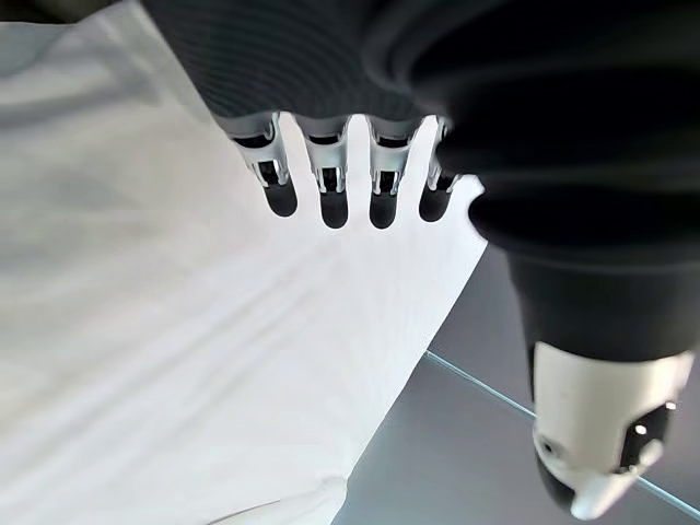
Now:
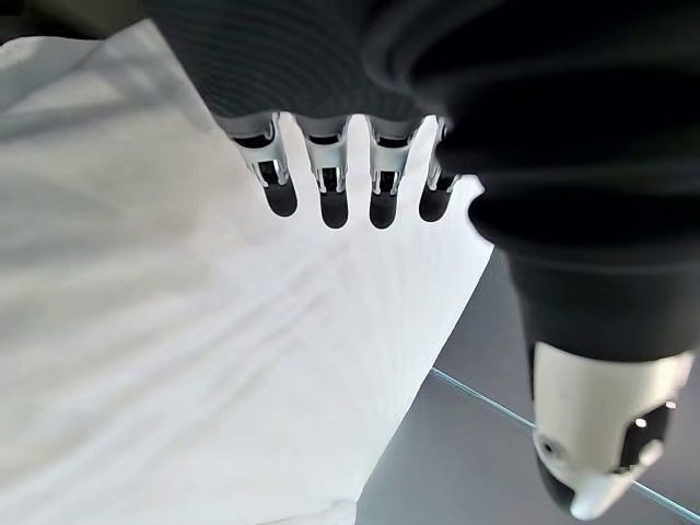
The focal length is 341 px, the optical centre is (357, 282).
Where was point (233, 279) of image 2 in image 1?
[215, 277]
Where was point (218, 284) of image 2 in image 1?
[198, 283]
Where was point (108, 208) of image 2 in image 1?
[73, 208]
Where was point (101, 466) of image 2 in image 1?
[82, 467]
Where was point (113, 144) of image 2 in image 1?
[75, 139]
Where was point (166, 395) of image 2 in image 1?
[148, 395]
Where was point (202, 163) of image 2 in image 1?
[175, 157]
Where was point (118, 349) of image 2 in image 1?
[93, 352]
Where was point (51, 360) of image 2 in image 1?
[22, 366]
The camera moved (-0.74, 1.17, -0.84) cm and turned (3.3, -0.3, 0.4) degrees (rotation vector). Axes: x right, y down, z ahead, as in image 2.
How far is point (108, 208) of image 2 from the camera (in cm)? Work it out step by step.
In image 1: (73, 208)
Lens distortion: small
With the camera's turn undone = (73, 208) rotated by (-3.3, 0.3, -0.4) degrees = (79, 231)
Shift in x = 79 - 108 = -29 px
Pixels from centre = 79 - 357 = -278 px
Depth = (focal length · move right - pixels from centre · move ahead) / shift = (341 · (-0.74) - (-278) · (-0.84)) / (-29) = (-252.34 - 233.52) / (-29) = -485.86 / (-29) = 16.8 cm
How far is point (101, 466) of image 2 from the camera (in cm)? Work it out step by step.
In image 1: (82, 467)
Lens distortion: small
With the camera's turn undone = (82, 467) rotated by (-3.3, 0.3, -0.4) degrees = (77, 494)
Shift in y = 494 - 466 = 28 px
Pixels from centre = 494 - 282 = 212 px
Depth = (focal length · move down - pixels from centre · move ahead) / shift = (341 · 1.17 - 212 · (-0.84)) / 28 = (398.97 - (-178.08)) / 28 = 577.05 / 28 = 20.6 cm
